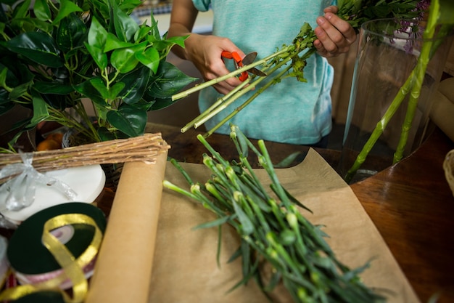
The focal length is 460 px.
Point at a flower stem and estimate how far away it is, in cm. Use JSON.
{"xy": [381, 126], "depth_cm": 107.7}
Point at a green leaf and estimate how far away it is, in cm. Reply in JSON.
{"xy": [37, 48], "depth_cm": 96.4}
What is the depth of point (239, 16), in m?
1.503
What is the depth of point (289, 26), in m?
1.485
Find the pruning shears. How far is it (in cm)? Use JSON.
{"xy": [243, 63], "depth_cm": 125.7}
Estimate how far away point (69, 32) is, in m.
0.983
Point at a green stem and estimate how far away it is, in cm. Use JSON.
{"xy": [227, 75], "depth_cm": 120.1}
